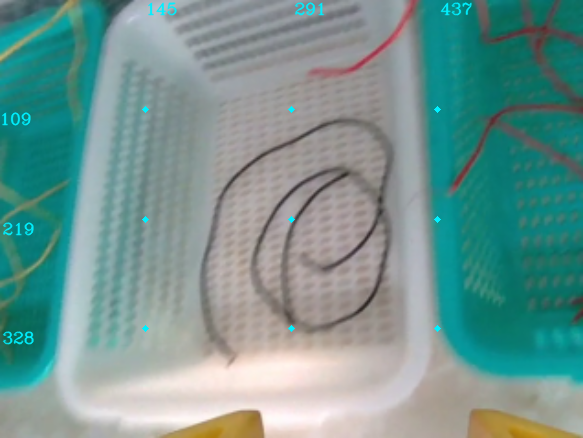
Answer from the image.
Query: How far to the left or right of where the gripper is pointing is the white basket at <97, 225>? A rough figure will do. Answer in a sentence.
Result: The sideways correction needed to align the end effector with the white basket at <97, 225> is 0.21 metres to the left.
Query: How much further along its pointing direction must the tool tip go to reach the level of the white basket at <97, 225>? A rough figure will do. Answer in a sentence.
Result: Ignoring sideways offset, the white basket at <97, 225> is ahead of the fingertips along the tool axis by 0.27 metres.
